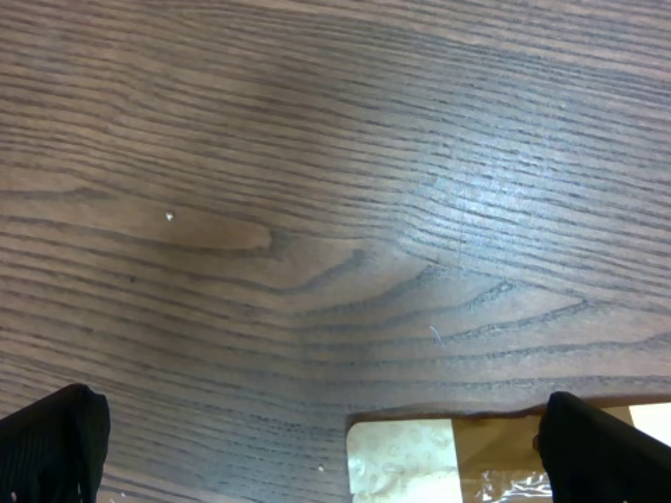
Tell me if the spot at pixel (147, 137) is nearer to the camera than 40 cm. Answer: yes
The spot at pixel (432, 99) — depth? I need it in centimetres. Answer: About 18 cm from the camera.
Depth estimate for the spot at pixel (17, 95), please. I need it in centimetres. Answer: The spot at pixel (17, 95) sits about 19 cm away.
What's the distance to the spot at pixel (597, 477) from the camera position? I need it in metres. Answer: I'd estimate 0.08 m.
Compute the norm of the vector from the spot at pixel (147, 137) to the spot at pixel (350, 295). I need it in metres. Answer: That's roughly 0.11 m.
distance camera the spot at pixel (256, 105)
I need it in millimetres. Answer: Around 187 mm.
